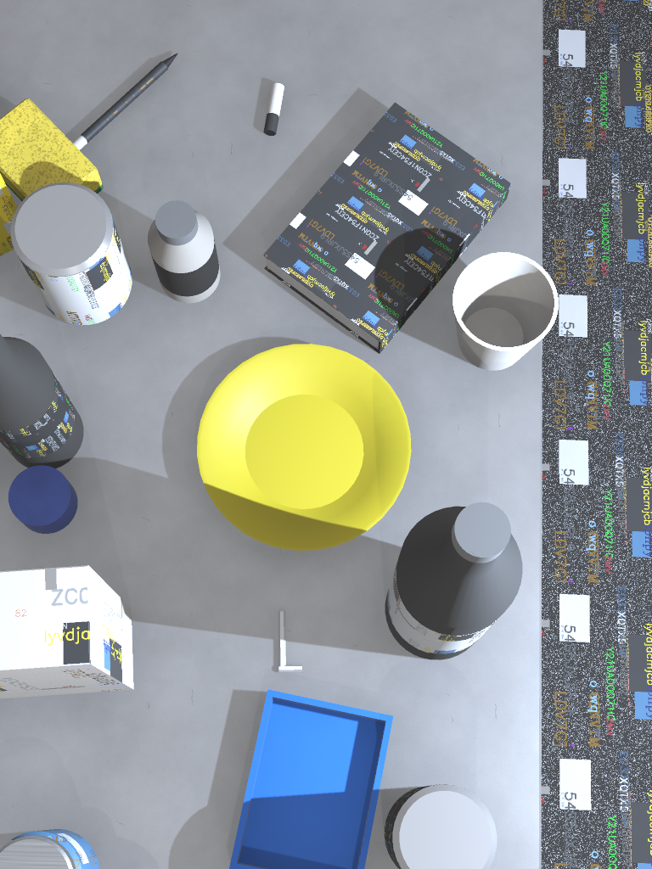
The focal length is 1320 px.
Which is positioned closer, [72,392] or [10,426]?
[10,426]

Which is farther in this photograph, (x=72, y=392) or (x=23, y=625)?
(x=72, y=392)

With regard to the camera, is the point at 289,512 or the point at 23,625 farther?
the point at 289,512

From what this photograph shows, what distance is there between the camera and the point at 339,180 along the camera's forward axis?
3.459ft

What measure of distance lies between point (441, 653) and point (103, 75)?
21.97 inches

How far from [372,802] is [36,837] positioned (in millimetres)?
233

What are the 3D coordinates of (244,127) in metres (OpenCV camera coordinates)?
(-0.068, -0.255, 1.097)

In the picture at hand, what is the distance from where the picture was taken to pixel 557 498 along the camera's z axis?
1648 millimetres

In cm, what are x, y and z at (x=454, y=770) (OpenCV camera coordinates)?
(9.3, 24.4, 96.0)

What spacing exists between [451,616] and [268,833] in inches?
10.25

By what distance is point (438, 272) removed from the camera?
3.394ft

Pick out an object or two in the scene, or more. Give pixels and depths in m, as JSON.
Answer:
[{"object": "can", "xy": [441, 830], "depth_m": 0.832}]

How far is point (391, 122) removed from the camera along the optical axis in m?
1.068

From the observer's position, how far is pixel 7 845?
0.856 metres

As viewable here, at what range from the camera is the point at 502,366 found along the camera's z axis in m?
1.024

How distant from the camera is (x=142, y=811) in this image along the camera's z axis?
3.121 feet

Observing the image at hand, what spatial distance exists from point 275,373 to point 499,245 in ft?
0.699

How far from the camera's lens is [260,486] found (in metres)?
1.012
